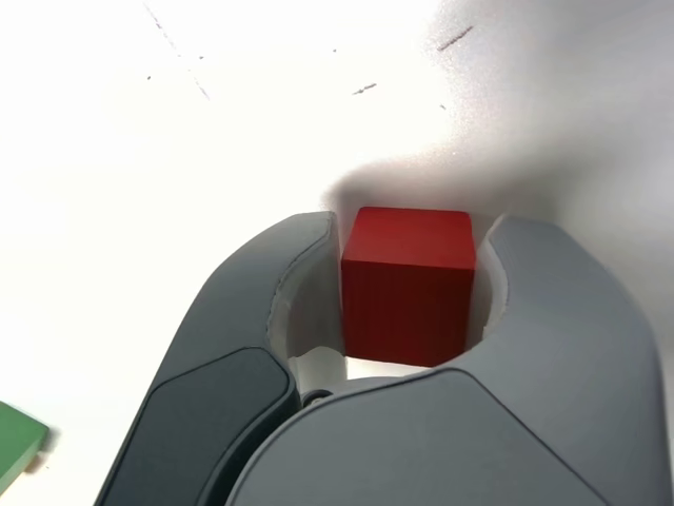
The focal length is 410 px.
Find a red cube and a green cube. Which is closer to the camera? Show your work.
Red cube: pixel (409, 285), depth ≈ 11.4 cm
Green cube: pixel (17, 443), depth ≈ 27.6 cm
Compare the depths: 11.4 < 27.6
Answer: red cube
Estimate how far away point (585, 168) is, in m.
0.13
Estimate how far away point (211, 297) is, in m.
0.09
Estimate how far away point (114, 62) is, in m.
0.14
